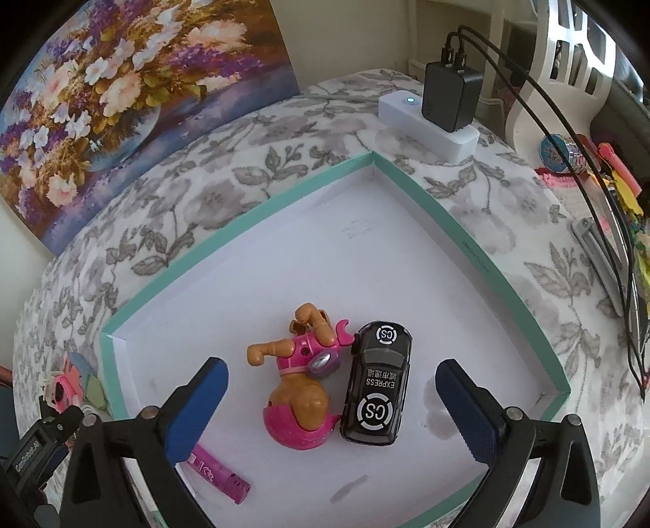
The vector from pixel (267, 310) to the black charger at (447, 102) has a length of 9 inches.
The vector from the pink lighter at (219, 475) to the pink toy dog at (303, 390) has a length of 4 inches.
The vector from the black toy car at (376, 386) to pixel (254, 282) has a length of 5 inches.
